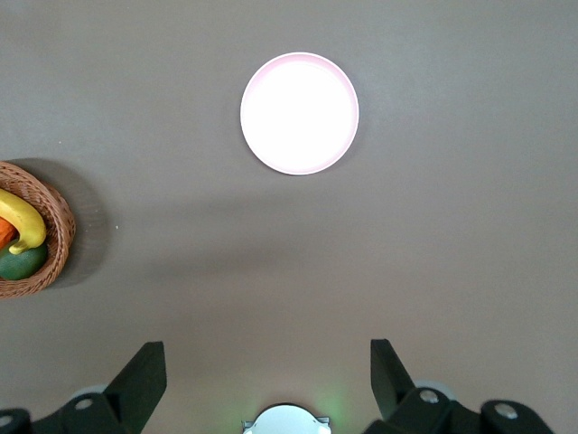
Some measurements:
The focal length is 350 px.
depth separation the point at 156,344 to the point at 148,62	441 mm
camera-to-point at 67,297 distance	689 mm
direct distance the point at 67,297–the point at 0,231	173 mm
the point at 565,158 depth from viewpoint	603 mm
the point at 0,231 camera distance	596 mm
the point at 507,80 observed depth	576 mm
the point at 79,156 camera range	624 mm
